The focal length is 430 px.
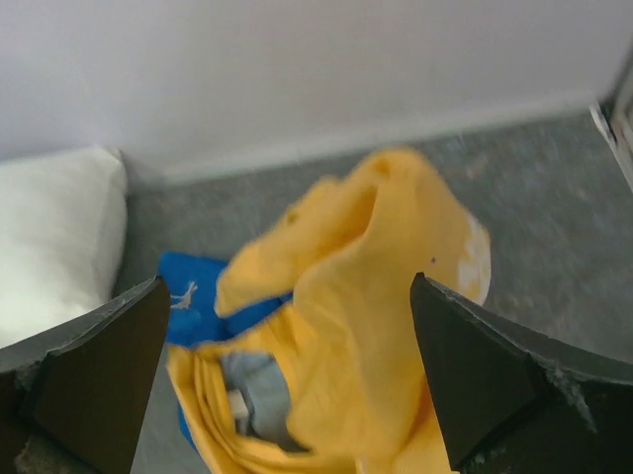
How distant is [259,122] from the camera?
55.7 cm

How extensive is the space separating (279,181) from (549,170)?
1.064ft

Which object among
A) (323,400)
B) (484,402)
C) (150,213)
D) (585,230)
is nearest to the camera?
(484,402)

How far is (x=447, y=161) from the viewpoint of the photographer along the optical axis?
1.743 ft

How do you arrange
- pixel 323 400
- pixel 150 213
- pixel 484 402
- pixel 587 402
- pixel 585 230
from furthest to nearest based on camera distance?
pixel 150 213, pixel 585 230, pixel 323 400, pixel 484 402, pixel 587 402

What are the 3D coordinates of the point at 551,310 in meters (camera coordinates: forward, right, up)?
(0.427, 0.228, -0.072)

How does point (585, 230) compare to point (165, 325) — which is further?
point (585, 230)

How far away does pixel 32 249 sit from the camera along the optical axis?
407 millimetres

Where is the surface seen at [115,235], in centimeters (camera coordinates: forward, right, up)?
(55.4, -26.8, 0.2)

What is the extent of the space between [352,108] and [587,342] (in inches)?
14.02

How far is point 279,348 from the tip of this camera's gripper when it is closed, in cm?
30.3

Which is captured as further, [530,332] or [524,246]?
[524,246]

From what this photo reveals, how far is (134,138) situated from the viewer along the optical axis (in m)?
0.576

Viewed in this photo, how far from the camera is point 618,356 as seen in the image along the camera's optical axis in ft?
1.298

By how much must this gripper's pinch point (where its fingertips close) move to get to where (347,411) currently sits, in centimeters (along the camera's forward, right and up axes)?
(23.5, 3.7, -13.9)

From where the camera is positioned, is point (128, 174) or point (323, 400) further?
point (128, 174)

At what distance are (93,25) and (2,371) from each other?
0.469 m

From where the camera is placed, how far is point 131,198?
63.6 cm

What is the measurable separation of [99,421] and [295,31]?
1.427 ft

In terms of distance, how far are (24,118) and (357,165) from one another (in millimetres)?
441

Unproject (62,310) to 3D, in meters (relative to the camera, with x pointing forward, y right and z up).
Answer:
(0.374, -0.230, -0.067)

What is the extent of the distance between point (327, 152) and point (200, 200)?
0.192 metres

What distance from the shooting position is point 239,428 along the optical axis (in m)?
0.421

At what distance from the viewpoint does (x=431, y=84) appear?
1.672 feet

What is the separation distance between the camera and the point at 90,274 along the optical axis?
432mm

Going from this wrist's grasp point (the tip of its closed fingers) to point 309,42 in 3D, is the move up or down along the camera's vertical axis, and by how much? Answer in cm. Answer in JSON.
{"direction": "up", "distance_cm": 22.5}

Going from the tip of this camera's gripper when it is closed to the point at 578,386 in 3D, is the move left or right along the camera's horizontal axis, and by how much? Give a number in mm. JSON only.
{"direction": "right", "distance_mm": 48}
